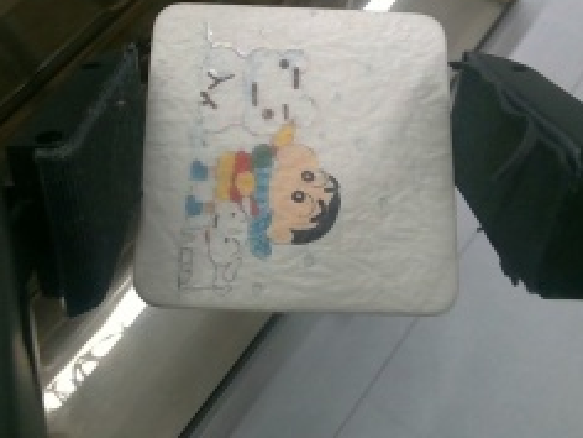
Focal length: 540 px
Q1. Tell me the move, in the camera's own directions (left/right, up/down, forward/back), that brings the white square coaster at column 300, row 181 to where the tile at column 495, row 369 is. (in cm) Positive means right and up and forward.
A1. 6, -6, 6

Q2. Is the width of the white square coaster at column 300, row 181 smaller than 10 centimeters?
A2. yes

